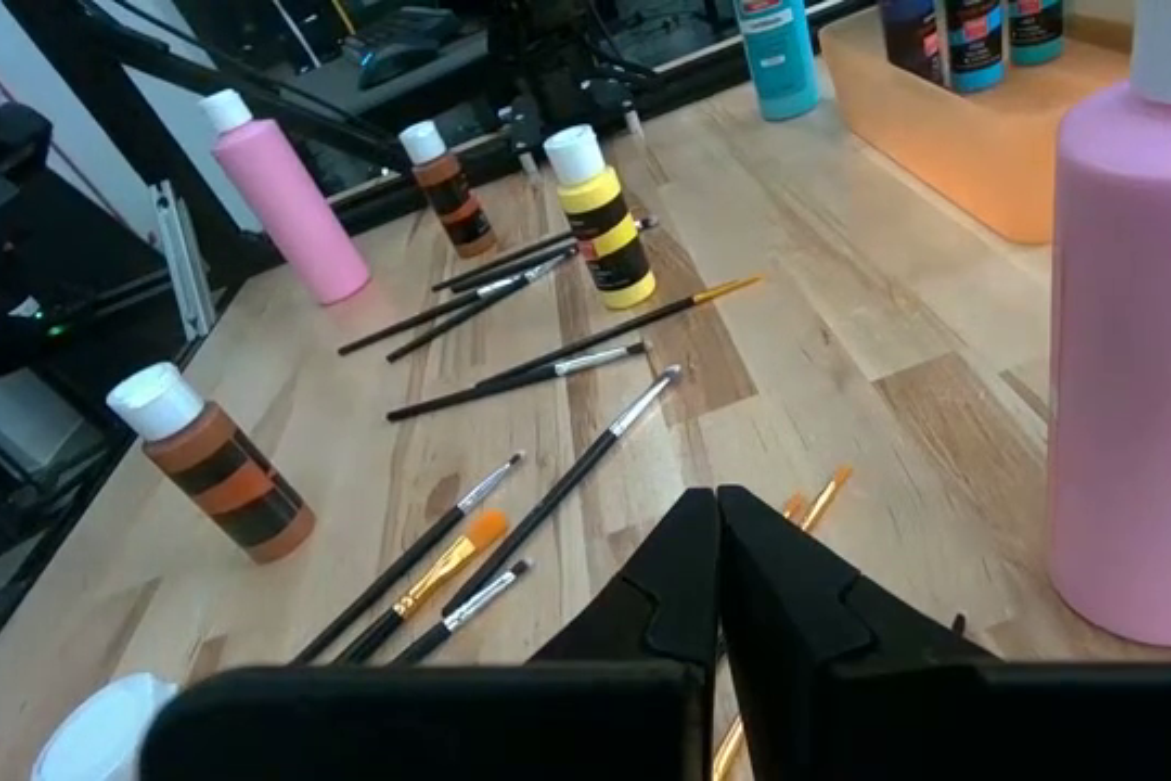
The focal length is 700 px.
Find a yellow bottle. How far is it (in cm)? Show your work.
Location: (588, 183)
Edges: (566, 131), (635, 305)
Size in the image = sqrt((635 - 566)^2 + (305 - 131)^2) = 187 px
Real size ≈ 10.1 cm
Distance from the camera = focal length * real size / size in the image = 700 * 10.1 / 187 = 37.8 cm
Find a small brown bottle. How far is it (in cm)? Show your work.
Location: (439, 174)
Edges: (414, 124), (478, 253)
Size in the image = sqrt((478 - 414)^2 + (253 - 124)^2) = 144 px
Real size ≈ 10.1 cm
Distance from the camera = focal length * real size / size in the image = 700 * 10.1 / 144 = 49.1 cm
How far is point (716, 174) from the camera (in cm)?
52.4
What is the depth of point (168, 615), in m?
0.327
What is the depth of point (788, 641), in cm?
6.6
